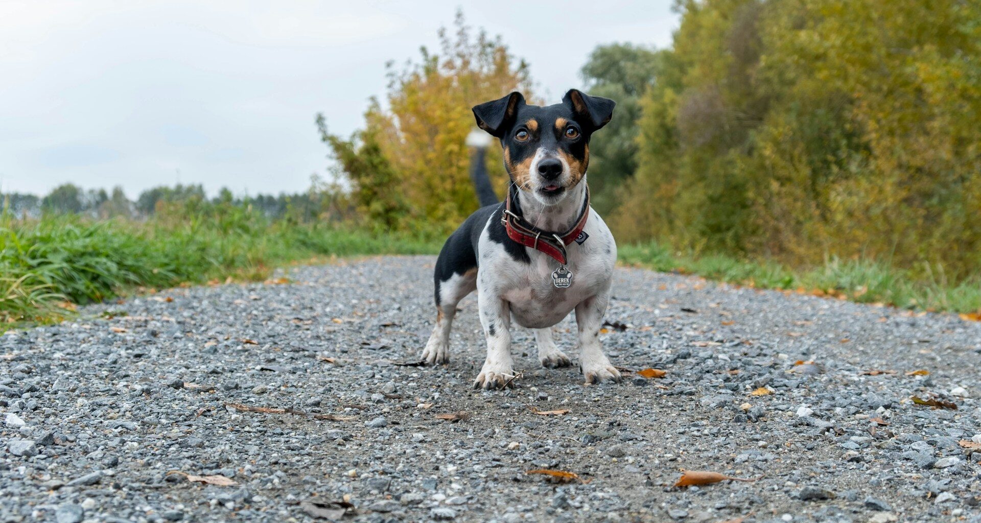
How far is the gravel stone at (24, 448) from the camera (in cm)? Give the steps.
Edge pixels: (7, 449), (37, 449)
Actual size ~ 9.8 cm
Size in the image = 37 - 7 = 30 px
Focal length ~ 730 px
Distance = focal length * actual size / size in the image = 730 * 9.8 / 30 = 238.5 cm
